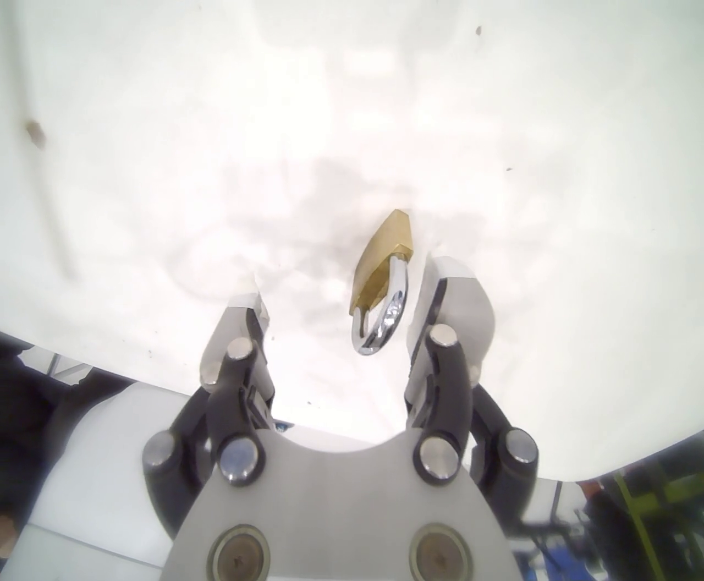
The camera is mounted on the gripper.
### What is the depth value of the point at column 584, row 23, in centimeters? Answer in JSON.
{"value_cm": 7.6}

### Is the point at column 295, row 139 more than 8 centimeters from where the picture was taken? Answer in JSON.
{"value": true}

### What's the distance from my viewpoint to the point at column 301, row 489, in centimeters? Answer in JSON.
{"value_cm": 5.4}

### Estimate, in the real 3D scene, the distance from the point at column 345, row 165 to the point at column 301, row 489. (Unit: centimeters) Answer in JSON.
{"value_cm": 11.3}

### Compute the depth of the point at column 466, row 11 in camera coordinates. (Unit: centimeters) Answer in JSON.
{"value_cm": 7.9}

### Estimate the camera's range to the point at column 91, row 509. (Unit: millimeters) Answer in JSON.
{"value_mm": 256}

